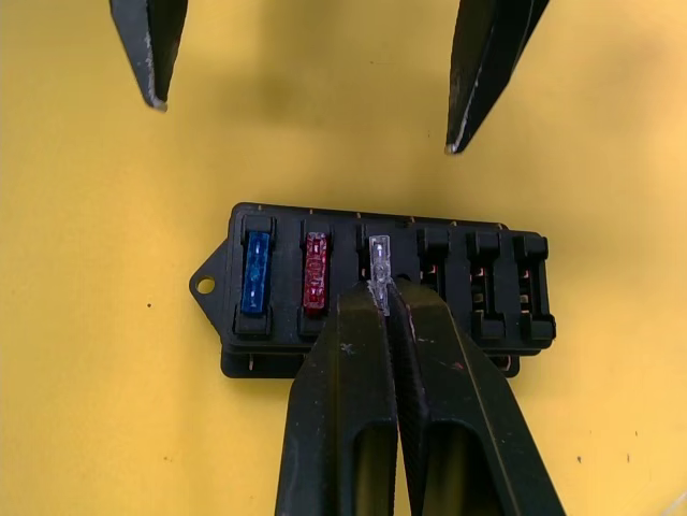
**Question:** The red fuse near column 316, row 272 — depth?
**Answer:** Roughly 4.4 in.

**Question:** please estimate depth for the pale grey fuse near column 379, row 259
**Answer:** Somewhere near 4.3 in.

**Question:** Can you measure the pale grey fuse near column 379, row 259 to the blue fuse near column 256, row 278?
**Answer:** 1.2 in

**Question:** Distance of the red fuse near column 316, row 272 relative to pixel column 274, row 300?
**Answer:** The distance is about 0.5 in.

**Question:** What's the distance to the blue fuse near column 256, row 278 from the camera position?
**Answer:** Around 4.2 in.

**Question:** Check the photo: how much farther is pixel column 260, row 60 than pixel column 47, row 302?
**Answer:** 1.2 in farther.

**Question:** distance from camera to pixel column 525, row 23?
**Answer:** Approximately 3.5 in.

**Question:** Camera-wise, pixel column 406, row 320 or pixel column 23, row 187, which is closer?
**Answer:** Pretty sure it's pixel column 406, row 320.

